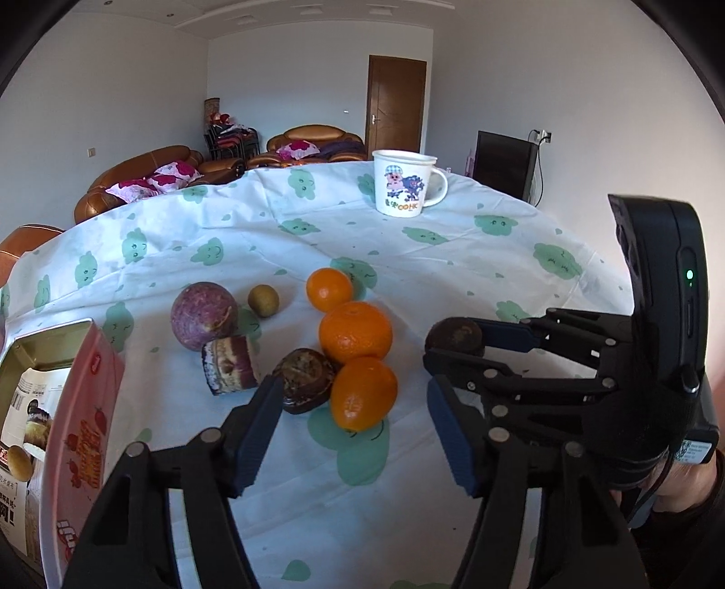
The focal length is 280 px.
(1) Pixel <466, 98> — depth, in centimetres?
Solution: 211.6 centimetres
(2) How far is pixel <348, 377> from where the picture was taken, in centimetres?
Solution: 13.8 centimetres
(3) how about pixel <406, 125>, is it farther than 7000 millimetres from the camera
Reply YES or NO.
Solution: NO
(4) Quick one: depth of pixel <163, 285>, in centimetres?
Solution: 24.2 centimetres
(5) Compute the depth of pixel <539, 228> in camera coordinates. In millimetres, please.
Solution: 307 millimetres
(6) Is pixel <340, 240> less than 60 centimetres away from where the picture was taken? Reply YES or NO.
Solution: YES
